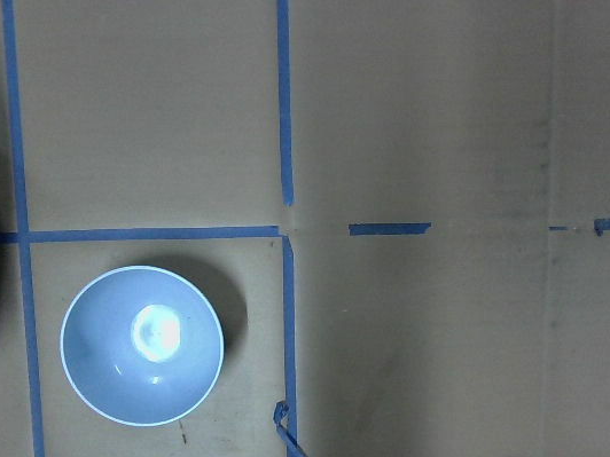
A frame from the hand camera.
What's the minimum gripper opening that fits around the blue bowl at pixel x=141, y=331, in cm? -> 13.8
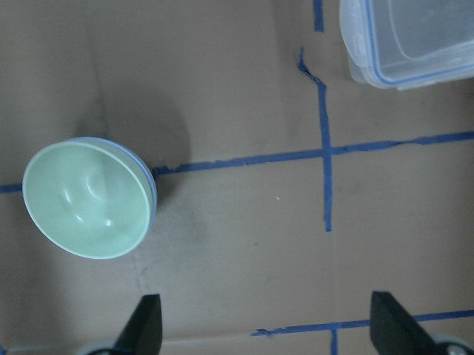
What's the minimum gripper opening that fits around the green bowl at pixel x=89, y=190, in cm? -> 13.8
